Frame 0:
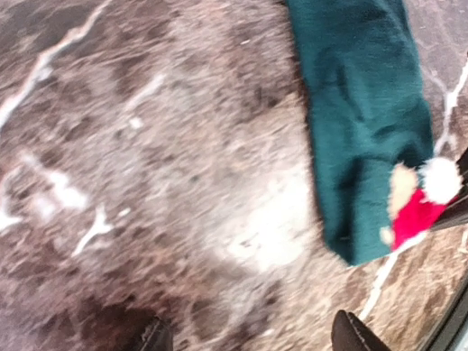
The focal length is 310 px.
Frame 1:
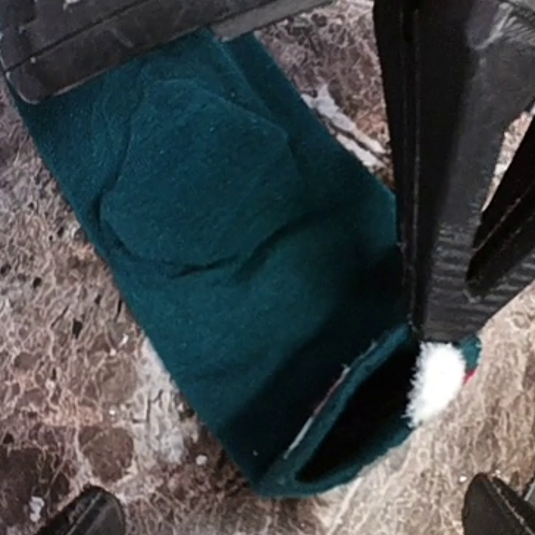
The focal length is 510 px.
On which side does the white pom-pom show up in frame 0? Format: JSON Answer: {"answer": "right"}
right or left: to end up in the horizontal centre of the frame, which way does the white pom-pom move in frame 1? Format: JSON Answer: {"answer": "left"}
